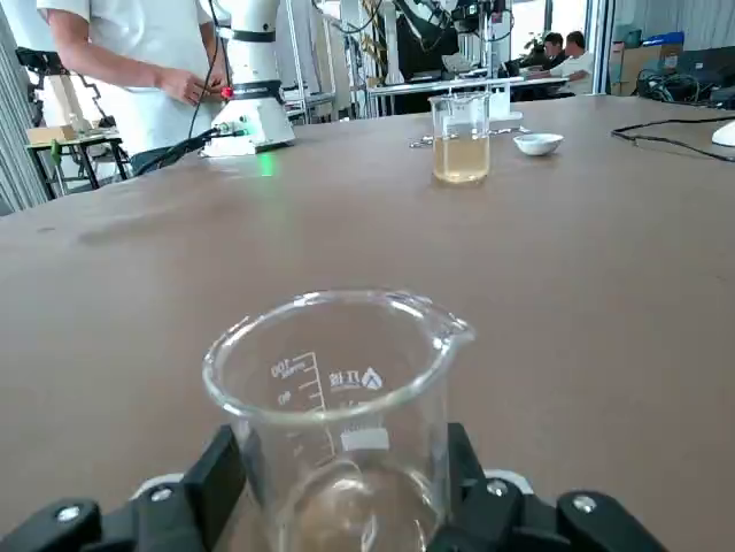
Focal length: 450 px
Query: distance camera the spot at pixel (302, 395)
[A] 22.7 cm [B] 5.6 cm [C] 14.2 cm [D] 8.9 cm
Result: C
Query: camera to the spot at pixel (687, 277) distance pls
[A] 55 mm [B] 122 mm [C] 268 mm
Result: C
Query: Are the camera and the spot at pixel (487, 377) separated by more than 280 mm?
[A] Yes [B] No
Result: B
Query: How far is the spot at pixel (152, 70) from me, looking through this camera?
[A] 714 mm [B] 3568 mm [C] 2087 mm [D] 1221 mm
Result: D
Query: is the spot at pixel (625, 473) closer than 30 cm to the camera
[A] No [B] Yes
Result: B
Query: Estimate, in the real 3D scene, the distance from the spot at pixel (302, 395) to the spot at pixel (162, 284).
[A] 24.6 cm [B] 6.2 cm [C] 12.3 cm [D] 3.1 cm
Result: A
